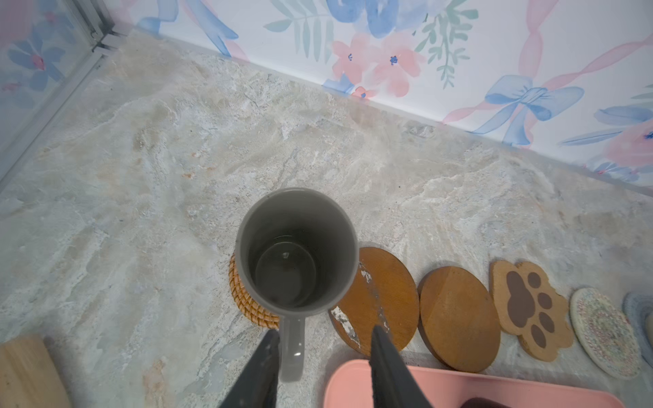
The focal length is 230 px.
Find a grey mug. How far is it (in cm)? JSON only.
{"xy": [286, 255], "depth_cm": 25.8}
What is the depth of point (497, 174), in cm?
39.5
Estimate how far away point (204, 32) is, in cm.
35.6
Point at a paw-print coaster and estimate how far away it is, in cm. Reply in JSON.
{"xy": [531, 309], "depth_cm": 30.2}
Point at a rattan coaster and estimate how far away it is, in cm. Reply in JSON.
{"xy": [264, 320], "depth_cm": 23.1}
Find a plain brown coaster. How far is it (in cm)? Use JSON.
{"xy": [461, 329], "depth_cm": 26.6}
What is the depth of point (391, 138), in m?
0.371
